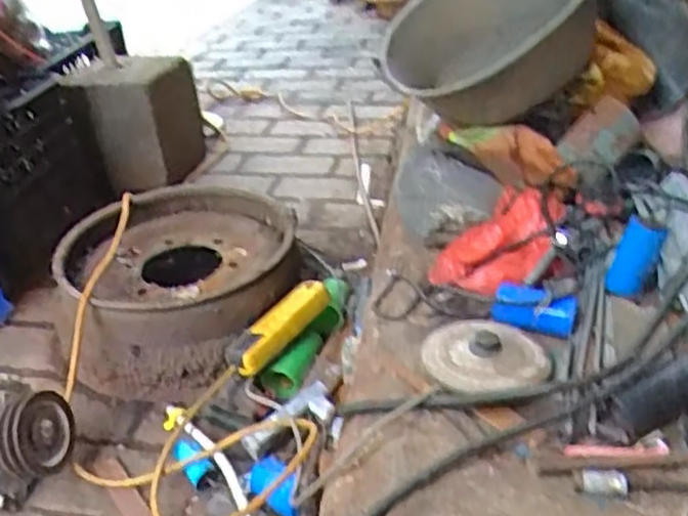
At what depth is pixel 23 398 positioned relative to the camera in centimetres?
100.2

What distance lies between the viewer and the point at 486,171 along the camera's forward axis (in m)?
1.123

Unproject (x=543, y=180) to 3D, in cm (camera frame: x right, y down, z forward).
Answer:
(29.8, -11.6, 108.9)

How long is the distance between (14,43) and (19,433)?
4.240 feet

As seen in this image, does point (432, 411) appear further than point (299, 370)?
No

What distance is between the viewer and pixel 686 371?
747mm

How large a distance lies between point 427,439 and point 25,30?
1754 mm

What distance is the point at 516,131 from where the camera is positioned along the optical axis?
1.090 metres

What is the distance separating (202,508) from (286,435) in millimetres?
141

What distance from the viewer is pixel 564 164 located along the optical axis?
3.616 ft

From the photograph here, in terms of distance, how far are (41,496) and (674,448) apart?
2.634 ft

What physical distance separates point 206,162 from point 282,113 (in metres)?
0.562

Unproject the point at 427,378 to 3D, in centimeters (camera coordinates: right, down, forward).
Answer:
(9.6, 13.9, 83.8)

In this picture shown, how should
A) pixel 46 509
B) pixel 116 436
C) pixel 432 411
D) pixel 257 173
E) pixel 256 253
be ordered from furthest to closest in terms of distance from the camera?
pixel 257 173 > pixel 256 253 > pixel 116 436 > pixel 46 509 > pixel 432 411

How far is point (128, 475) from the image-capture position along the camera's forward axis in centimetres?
101.4

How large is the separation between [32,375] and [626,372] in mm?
957

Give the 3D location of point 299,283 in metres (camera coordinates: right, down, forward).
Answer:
(-0.073, 0.041, 1.192)

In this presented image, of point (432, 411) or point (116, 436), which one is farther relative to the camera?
point (116, 436)

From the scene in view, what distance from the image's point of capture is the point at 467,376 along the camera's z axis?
2.673ft

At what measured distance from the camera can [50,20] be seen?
241.5 cm

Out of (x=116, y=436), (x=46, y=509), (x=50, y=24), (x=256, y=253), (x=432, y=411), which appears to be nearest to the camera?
(x=432, y=411)

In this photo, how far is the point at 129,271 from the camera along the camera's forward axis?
1336mm

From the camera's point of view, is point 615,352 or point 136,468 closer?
point 615,352
